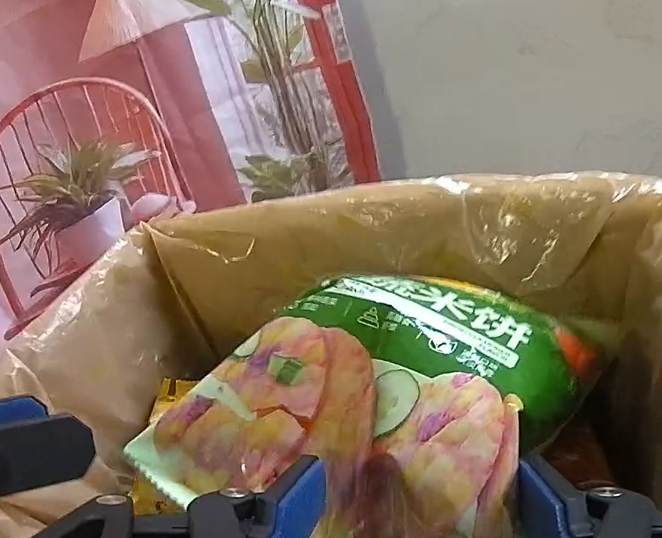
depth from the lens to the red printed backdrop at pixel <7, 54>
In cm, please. 80.5 cm
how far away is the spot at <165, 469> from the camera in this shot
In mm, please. 166 mm
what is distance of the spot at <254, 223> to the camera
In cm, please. 29.6 cm
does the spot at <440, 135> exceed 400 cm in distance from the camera no
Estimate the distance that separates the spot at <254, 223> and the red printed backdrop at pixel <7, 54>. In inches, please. 31.9 in
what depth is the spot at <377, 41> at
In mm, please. 1424 mm
